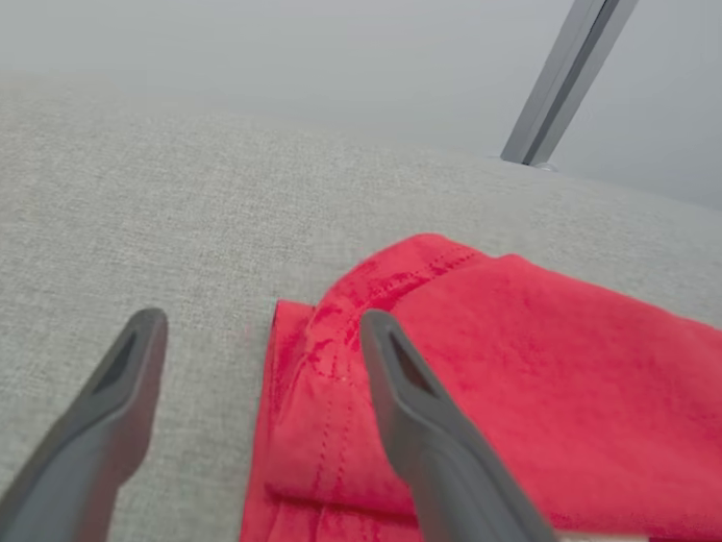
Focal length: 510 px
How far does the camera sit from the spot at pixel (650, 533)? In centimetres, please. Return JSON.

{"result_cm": 14.2}

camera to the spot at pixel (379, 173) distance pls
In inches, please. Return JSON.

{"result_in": 11.7}

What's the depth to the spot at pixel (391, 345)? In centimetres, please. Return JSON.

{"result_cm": 9.6}

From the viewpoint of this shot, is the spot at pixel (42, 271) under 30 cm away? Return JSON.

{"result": true}

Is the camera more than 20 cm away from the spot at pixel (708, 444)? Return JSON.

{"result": false}

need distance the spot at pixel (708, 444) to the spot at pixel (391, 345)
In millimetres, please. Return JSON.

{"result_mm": 114}

